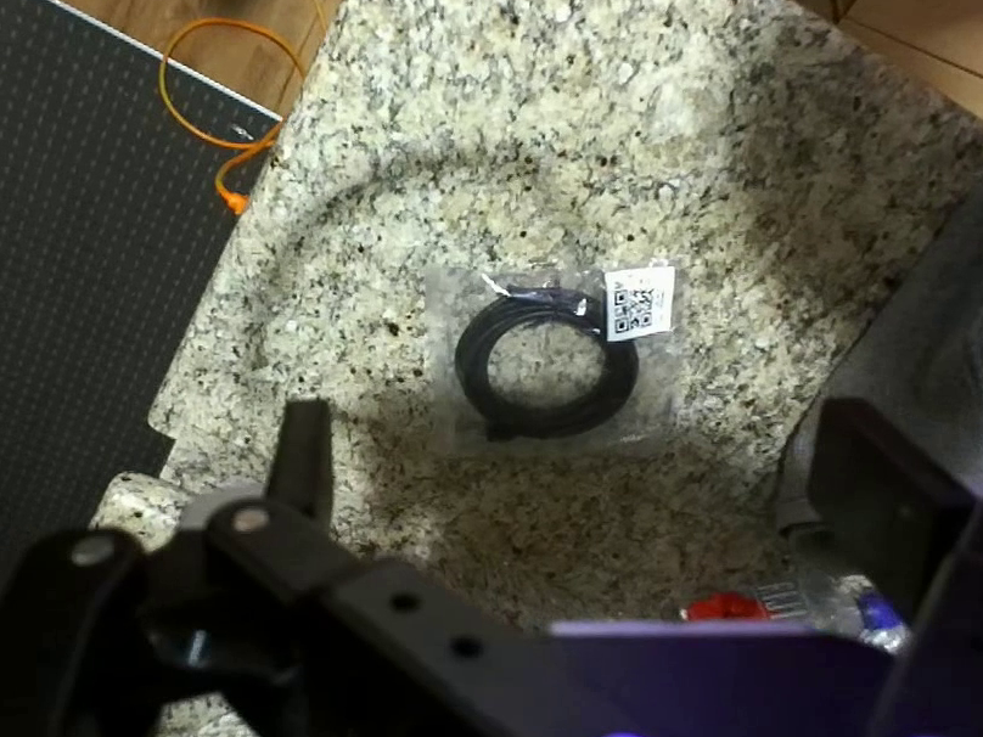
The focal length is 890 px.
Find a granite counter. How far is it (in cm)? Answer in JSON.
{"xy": [528, 68], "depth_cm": 57.1}
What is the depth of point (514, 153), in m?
0.601
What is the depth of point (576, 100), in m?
0.580
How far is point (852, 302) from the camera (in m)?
0.645
